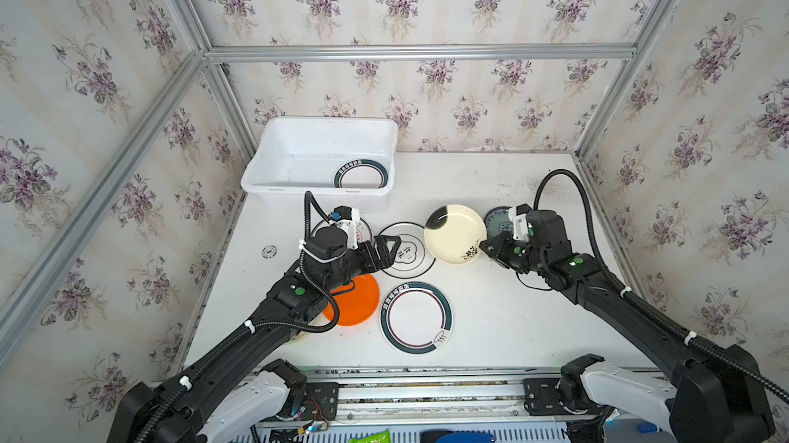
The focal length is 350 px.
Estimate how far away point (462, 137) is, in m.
1.253
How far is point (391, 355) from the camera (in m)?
0.807
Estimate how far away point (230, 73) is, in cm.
108.8
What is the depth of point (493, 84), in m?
1.113
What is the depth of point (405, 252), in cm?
97.7
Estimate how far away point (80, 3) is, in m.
0.620
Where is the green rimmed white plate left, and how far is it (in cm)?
(416, 318), 85.5 cm
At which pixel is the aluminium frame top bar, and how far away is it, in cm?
(215, 55), 95.3 cm
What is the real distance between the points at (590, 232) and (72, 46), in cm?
95.4
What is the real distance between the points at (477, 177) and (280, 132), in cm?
67.9
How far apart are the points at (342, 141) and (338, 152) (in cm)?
6.1
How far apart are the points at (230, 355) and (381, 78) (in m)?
0.868
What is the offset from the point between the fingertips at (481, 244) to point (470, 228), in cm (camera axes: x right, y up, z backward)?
-2.2, 3.7, -1.7
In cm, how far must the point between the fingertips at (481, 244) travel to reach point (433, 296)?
18.8
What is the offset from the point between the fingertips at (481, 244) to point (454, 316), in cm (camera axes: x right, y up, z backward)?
-6.3, -17.9, -1.5
